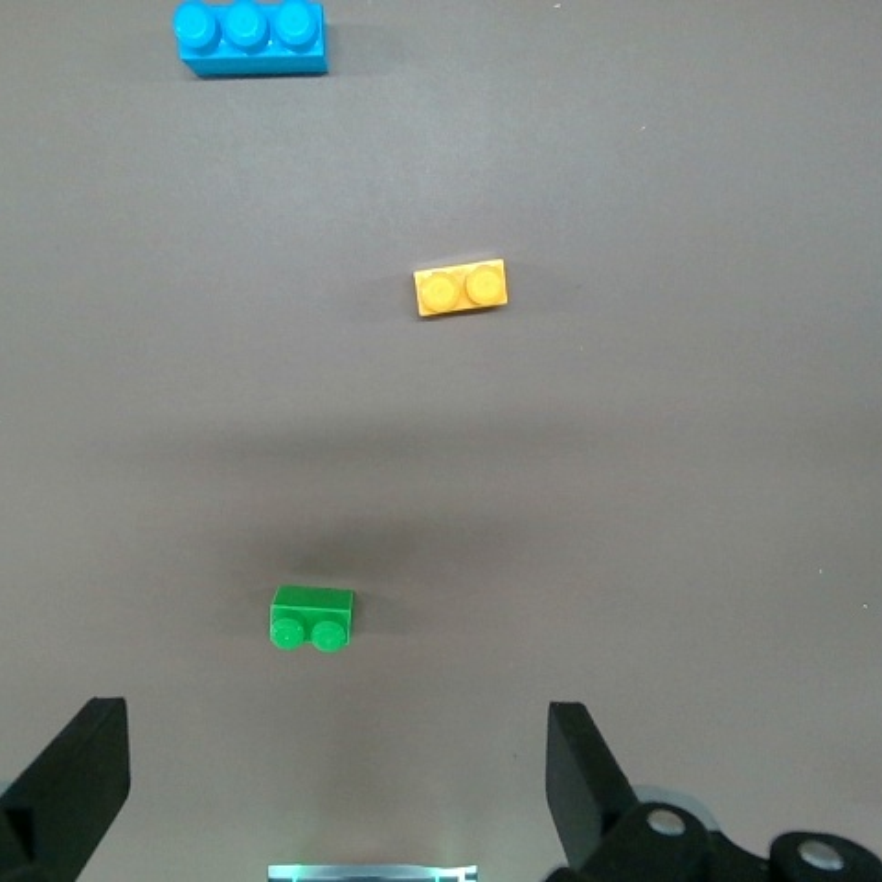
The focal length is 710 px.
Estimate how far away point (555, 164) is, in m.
0.509
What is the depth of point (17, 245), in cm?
52.2
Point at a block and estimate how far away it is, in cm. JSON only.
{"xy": [247, 37], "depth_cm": 44.8}
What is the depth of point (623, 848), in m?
0.103
